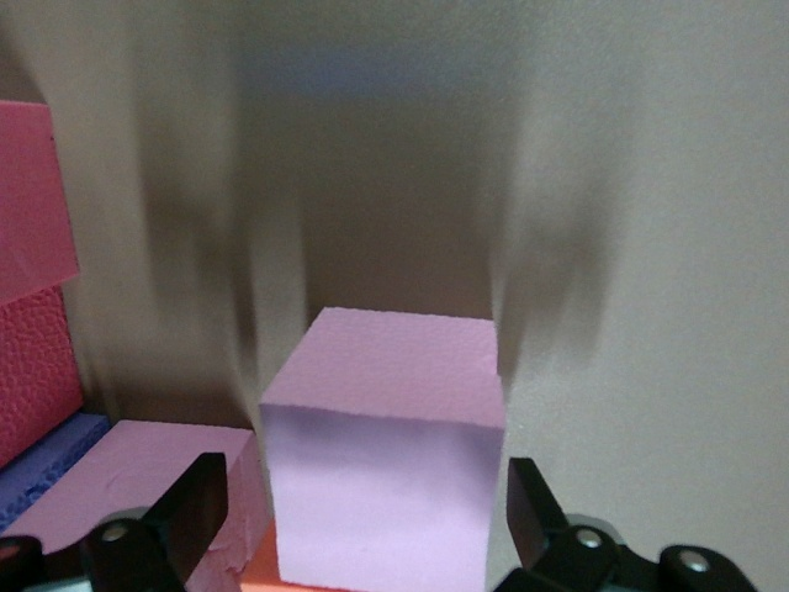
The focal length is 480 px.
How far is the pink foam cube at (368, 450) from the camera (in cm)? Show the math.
Actual size ≈ 5.6 cm
Edges: (265, 443), (499, 460)
Size in the image = sqrt((499 - 265)^2 + (460 - 443)^2) = 235 px
Depth = focal length * actual size / size in the image = 480 * 5.6 / 235 = 11.4 cm
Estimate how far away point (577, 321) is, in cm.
15.9
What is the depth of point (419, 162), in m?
0.147
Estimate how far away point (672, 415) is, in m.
0.168
